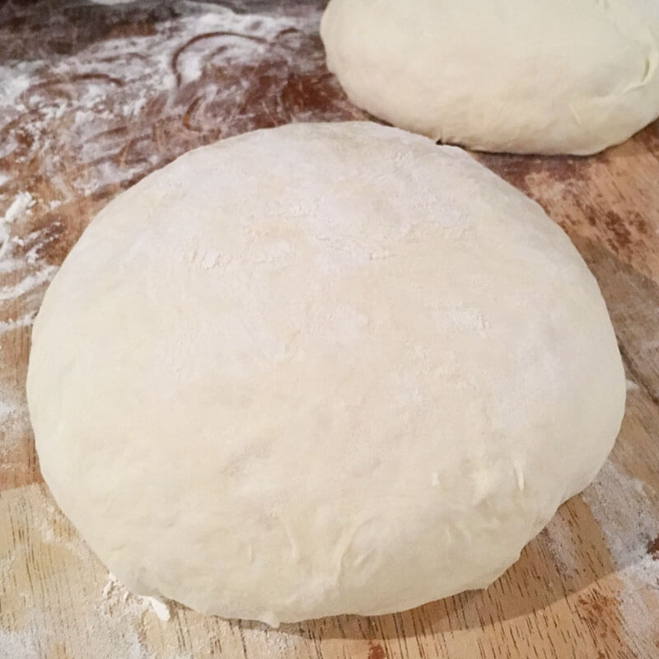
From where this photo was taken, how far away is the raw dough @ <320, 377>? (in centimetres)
about 37.7 centimetres
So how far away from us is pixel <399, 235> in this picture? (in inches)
about 16.2 inches
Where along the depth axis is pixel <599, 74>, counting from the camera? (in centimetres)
about 54.3 centimetres
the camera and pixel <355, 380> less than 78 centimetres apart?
yes
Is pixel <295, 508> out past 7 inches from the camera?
yes
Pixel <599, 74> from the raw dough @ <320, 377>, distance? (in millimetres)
about 267 millimetres
